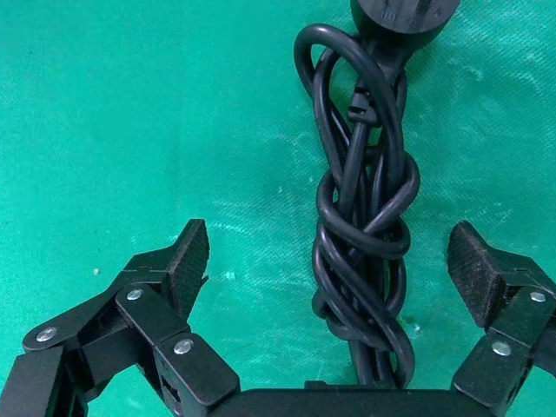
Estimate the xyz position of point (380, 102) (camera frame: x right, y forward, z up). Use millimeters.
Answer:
(34, 124, 35)

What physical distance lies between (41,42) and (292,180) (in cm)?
13.9

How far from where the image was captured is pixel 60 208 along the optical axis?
7.91 inches

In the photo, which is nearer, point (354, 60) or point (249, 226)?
point (354, 60)

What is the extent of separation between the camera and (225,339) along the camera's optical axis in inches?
7.26

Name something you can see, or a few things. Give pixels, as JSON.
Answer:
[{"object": "cable", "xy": [362, 227]}]

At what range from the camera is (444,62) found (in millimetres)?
137

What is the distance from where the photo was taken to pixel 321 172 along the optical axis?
156mm

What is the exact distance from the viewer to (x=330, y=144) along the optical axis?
143 millimetres

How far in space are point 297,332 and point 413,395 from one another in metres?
0.106

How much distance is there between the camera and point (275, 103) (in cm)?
15.7

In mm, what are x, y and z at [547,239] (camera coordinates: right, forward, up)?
(103, 136, -12)

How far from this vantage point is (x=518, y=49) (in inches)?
5.07

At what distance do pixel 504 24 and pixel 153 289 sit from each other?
0.149 meters

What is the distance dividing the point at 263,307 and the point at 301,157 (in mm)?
71

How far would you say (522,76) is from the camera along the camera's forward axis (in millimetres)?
130

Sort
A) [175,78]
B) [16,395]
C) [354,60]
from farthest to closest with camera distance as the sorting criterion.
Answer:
[175,78] → [354,60] → [16,395]

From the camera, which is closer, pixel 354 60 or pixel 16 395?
pixel 16 395
